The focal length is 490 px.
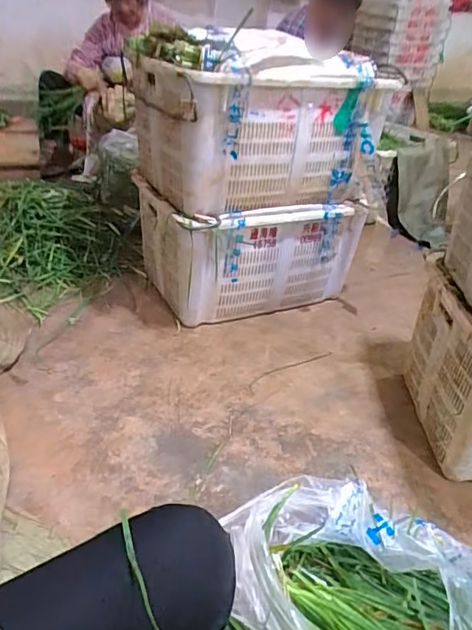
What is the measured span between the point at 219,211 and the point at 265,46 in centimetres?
40.4

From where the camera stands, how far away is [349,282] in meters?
1.88

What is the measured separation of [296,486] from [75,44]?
7.321ft

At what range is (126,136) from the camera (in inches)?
71.78

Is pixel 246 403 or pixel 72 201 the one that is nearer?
pixel 246 403

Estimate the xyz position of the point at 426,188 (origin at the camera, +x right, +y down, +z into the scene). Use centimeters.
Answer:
(86.6, -57.4, 224.5)

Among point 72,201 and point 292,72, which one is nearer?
point 292,72

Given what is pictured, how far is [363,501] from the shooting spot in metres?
0.87

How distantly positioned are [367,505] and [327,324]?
0.79 metres

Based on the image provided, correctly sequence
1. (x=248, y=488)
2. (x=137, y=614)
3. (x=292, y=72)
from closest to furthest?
(x=137, y=614)
(x=248, y=488)
(x=292, y=72)

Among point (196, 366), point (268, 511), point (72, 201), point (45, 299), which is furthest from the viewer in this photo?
point (72, 201)

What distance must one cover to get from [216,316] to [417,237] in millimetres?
1299

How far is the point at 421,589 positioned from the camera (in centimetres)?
83.1

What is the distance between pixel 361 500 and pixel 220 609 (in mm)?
485

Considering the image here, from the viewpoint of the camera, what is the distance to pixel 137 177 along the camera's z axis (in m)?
1.46

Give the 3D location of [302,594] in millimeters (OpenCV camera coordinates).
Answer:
(104, 440, 778)

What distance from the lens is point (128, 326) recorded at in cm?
147.6

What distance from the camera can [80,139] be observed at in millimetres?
2338

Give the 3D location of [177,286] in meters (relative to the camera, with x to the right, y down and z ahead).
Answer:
(-0.176, -0.085, 1.486)

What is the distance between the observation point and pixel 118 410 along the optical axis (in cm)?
118.7

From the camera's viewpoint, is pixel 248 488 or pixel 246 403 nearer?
pixel 248 488

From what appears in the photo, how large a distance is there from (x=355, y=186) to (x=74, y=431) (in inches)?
40.03

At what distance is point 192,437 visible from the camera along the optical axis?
3.789 ft
